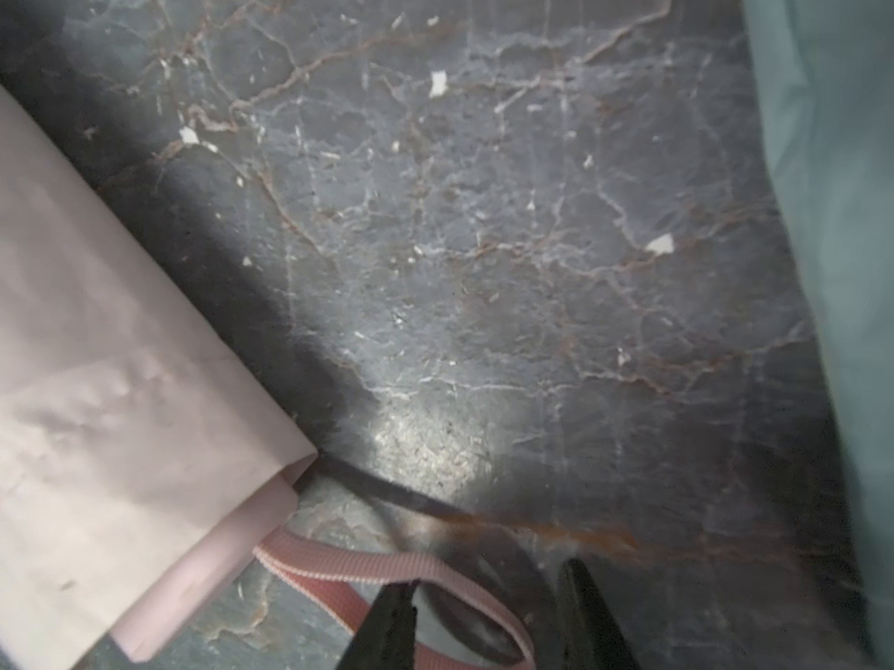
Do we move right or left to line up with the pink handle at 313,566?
Left, as far as I can tell.
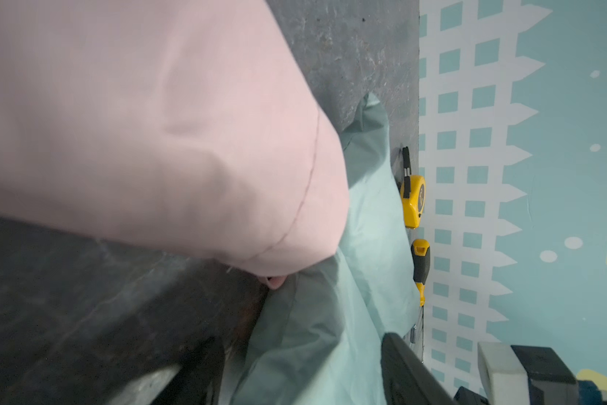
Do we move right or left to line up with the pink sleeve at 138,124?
Left, as far as I can tell.
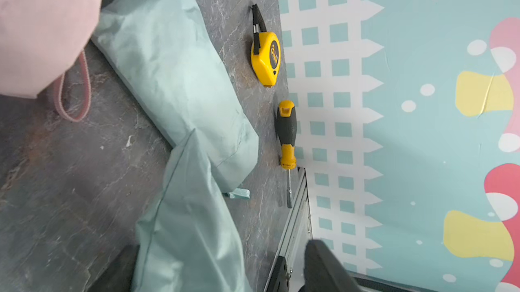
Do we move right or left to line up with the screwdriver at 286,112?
Right, as far as I can tell.
